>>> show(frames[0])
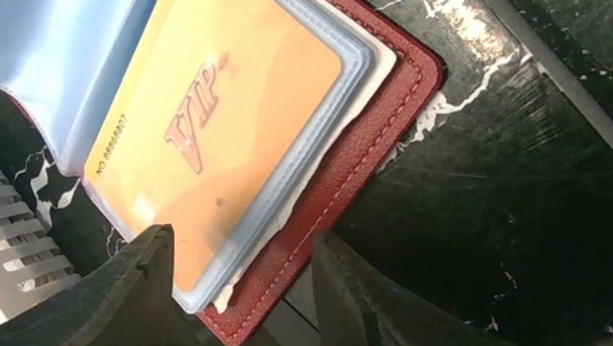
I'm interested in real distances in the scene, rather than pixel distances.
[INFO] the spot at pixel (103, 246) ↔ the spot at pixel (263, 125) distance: 97 mm
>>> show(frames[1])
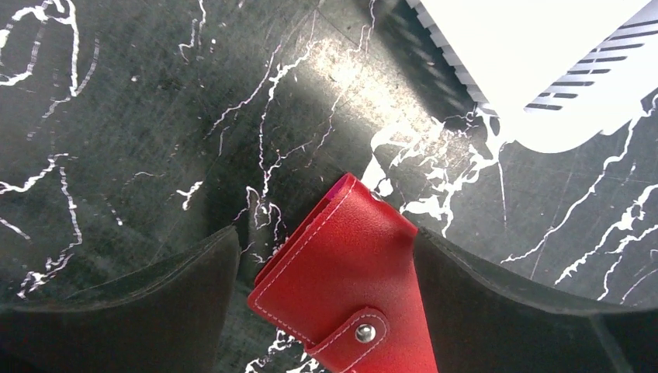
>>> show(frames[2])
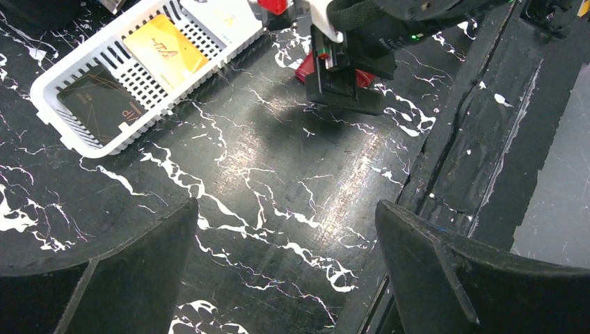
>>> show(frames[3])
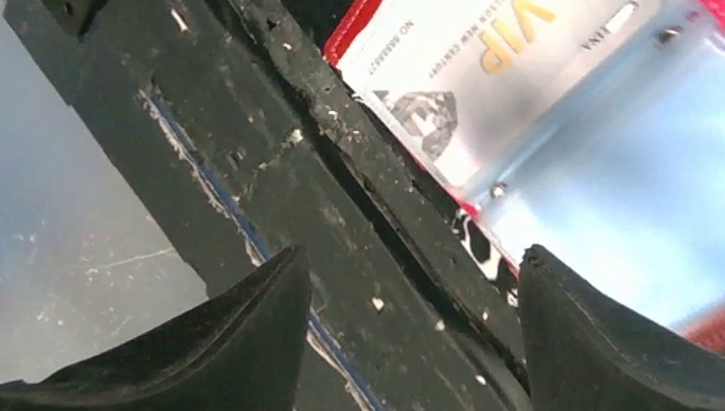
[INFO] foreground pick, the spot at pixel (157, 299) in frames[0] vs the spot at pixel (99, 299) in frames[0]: the spot at pixel (99, 299) in frames[0]
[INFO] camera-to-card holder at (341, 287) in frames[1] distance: 155 mm
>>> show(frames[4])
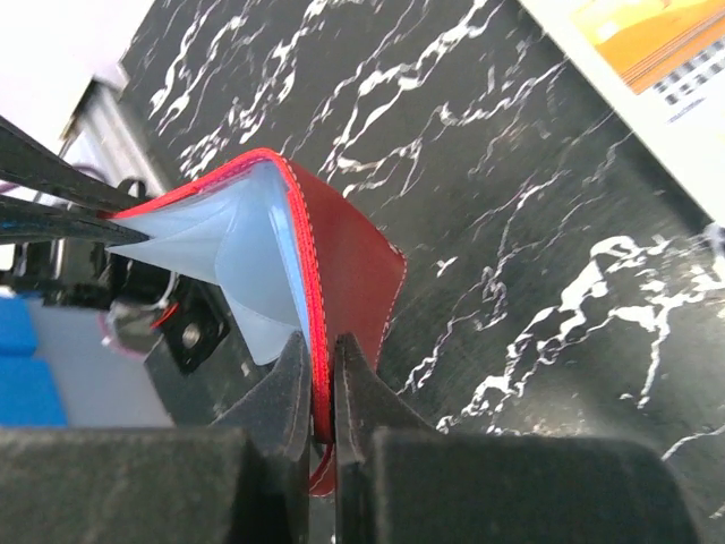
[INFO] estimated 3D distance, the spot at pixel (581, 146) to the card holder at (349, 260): 219 mm
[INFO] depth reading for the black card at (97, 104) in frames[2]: 320 mm
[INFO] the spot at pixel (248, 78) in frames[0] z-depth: 140 mm
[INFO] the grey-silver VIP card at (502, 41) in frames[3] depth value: 177 mm
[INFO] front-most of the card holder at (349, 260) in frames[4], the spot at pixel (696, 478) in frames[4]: the card holder at (349, 260) in frames[4]
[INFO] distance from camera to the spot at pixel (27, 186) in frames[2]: 320 mm
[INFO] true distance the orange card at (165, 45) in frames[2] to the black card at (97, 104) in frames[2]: 98 mm
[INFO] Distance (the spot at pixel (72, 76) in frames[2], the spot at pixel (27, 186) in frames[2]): 127 mm
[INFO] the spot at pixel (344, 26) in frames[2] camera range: 222 mm
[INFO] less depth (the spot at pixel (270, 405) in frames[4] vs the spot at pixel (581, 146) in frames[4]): the spot at pixel (270, 405) in frames[4]
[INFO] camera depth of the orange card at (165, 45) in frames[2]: 336 mm
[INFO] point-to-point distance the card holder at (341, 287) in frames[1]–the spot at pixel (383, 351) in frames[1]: 39 mm
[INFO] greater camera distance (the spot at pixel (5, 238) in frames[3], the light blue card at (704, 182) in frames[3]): the spot at pixel (5, 238) in frames[3]
